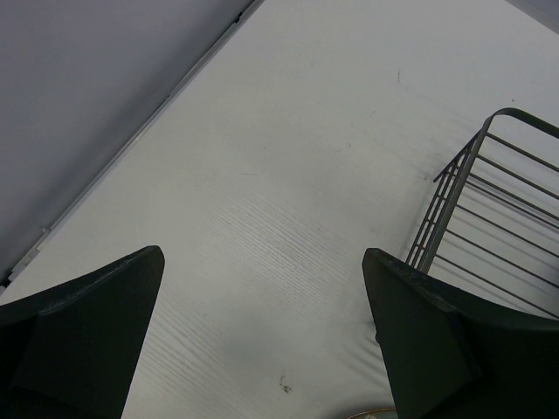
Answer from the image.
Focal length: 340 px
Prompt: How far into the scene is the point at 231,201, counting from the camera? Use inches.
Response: 14.6 inches.

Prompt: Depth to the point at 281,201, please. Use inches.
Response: 14.7 inches.

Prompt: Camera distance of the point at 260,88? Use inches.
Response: 15.8 inches.

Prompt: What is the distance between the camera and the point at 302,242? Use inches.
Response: 14.4 inches.

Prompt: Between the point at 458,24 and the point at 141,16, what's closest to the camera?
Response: The point at 141,16.

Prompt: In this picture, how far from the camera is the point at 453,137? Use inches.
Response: 15.9 inches.

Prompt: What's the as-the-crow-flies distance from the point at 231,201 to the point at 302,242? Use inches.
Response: 3.5 inches.

